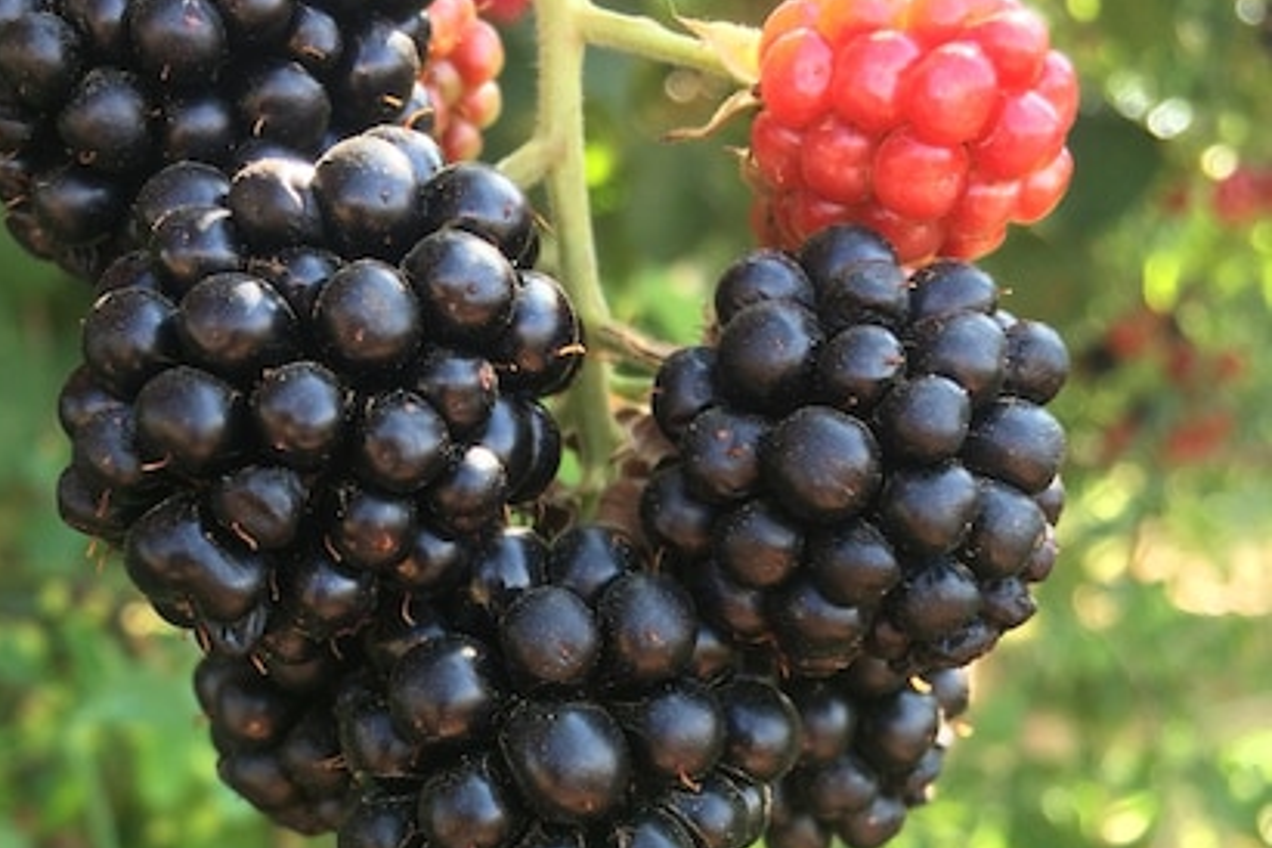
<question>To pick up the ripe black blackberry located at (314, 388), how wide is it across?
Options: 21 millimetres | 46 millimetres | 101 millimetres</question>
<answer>21 millimetres</answer>
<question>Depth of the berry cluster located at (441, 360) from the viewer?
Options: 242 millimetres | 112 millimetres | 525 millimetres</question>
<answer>112 millimetres</answer>
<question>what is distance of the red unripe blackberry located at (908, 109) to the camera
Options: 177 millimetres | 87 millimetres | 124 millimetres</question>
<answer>124 millimetres</answer>
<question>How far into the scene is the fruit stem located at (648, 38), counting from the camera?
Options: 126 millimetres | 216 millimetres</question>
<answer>126 millimetres</answer>
